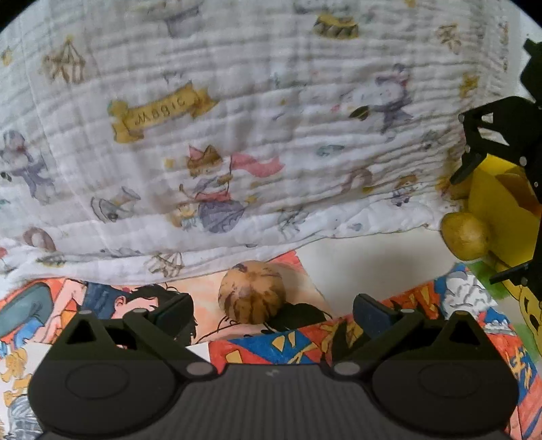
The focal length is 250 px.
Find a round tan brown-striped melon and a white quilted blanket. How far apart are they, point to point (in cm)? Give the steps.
Round tan brown-striped melon: at (251, 292), depth ~ 17.1 cm
White quilted blanket: at (175, 138), depth ~ 15.1 cm
Offset across the image ~ 11.7 cm
Depth offset = 17.1 - 15.1 = 2.0 cm
Straight-line distance = sqrt(offset across the image**2 + depth offset**2) = sqrt(11.7**2 + 2.0**2) = 11.9 cm
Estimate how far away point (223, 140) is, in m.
0.164
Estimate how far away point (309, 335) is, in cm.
18.3
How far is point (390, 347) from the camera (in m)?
0.066
